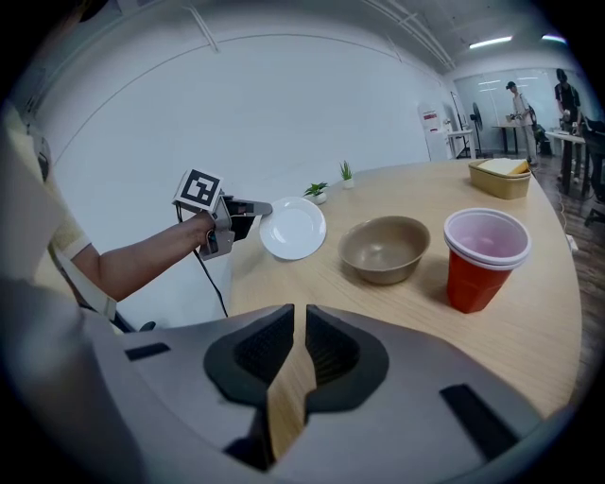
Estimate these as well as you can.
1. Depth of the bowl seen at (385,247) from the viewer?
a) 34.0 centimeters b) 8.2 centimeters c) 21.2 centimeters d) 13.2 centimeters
c
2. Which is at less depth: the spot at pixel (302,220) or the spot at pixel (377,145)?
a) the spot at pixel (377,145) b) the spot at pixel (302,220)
b
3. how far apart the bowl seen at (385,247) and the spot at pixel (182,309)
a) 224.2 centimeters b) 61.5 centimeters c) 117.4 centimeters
c
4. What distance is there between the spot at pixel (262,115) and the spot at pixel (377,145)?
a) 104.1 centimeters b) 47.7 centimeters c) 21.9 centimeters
a
